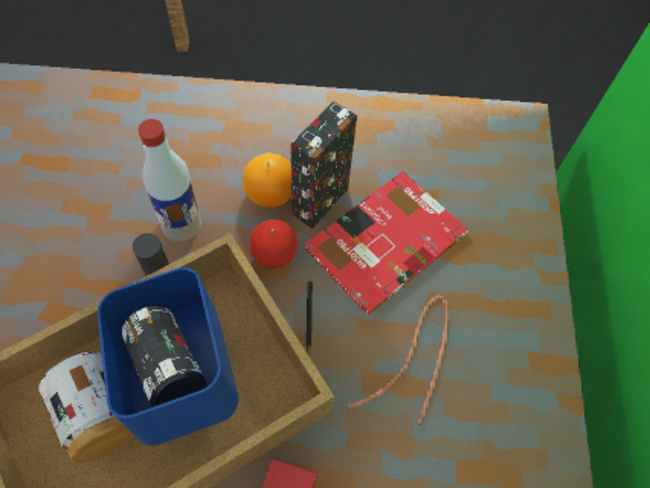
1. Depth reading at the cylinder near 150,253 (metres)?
0.84
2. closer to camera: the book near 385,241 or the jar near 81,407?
jar
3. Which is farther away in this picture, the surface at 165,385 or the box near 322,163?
box near 322,163
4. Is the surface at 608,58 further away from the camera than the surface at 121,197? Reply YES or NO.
YES
